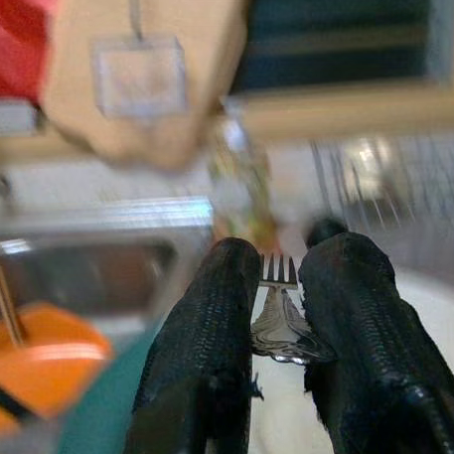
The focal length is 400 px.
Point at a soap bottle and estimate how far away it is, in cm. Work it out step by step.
Position in the image: (238, 167)
Opposite edges: (212, 180), (269, 177)
Apparent size = √((269 - 212)² + (180 - 177)²) = 57 px
Actual size ≈ 7.6 cm
Depth = focal length · actual size / apparent size = 400 · 7.6 / 57 = 53.3 cm
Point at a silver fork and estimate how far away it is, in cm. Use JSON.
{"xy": [273, 343], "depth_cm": 8.1}
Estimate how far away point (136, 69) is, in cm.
58.0
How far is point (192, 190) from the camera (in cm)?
65.9
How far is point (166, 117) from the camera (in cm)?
61.6
